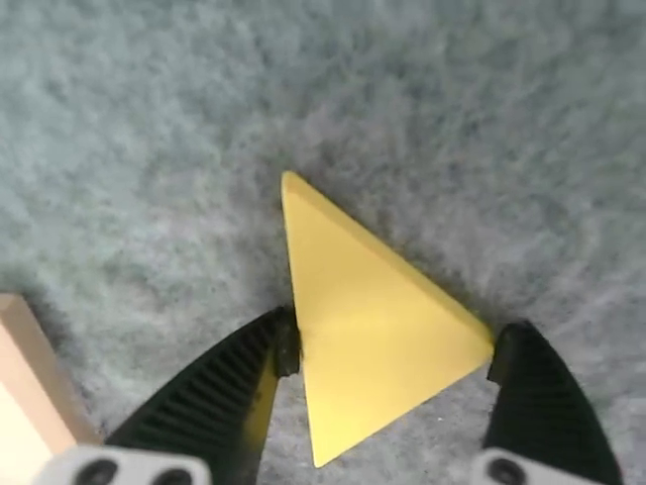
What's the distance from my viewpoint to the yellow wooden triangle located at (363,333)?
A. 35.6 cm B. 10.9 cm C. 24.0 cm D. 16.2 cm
B. 10.9 cm
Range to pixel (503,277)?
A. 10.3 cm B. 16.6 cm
A. 10.3 cm
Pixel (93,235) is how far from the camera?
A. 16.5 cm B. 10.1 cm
B. 10.1 cm
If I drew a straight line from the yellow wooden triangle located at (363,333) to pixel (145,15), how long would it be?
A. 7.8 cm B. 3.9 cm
A. 7.8 cm
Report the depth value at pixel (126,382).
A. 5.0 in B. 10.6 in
A. 5.0 in
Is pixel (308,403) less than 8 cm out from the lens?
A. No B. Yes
A. No
